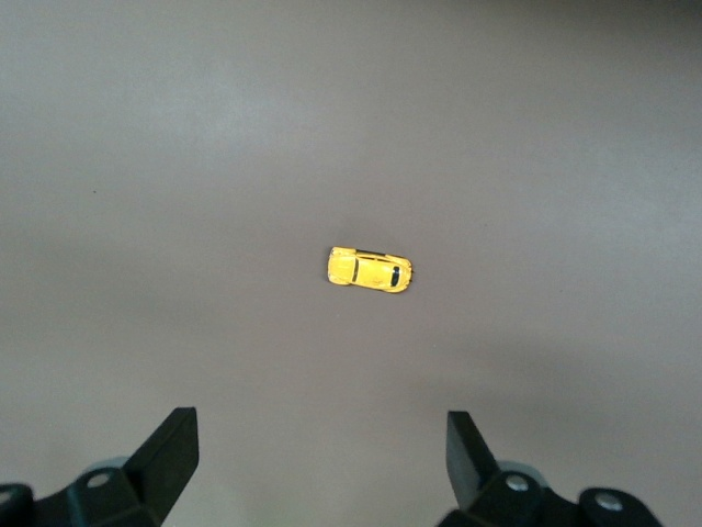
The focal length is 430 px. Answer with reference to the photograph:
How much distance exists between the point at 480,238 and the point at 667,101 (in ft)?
0.872

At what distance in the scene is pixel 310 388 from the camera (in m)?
0.587

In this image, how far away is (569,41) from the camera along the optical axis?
0.495 m

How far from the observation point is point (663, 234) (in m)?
0.517

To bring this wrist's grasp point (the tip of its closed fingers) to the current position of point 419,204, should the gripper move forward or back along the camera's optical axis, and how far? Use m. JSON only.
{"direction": "forward", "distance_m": 0.375}

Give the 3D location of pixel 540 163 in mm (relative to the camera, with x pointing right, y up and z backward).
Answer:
(229, 125, -518)

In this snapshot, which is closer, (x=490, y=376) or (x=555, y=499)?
(x=555, y=499)

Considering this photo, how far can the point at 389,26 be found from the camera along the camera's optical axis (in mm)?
509

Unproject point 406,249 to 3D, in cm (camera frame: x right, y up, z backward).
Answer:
(6.8, 2.0, -54.8)

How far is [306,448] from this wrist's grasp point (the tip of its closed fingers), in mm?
485

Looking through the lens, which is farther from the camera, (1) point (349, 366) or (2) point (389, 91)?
(1) point (349, 366)

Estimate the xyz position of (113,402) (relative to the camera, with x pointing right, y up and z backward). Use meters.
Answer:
(-0.351, -0.201, -0.616)

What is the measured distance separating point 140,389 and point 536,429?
55.7cm

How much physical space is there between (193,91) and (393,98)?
25.5 cm

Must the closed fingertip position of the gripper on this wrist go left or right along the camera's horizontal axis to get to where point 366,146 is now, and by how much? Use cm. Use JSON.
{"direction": "right", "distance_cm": 2.7}

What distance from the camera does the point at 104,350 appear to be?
605 millimetres

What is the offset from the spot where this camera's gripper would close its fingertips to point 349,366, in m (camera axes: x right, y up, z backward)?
(0.005, -0.077, -0.414)

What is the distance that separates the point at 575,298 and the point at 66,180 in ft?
2.270

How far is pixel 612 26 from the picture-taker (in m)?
0.488

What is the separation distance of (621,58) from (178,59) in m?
0.540

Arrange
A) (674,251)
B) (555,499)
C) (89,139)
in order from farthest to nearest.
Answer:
(89,139), (674,251), (555,499)

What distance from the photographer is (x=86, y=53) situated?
54.5cm

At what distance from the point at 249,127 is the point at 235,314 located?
24.8 cm

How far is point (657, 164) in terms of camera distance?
1.662ft

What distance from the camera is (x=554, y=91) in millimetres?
504

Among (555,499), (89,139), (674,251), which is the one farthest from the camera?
(89,139)

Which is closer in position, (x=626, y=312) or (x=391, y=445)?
(x=626, y=312)
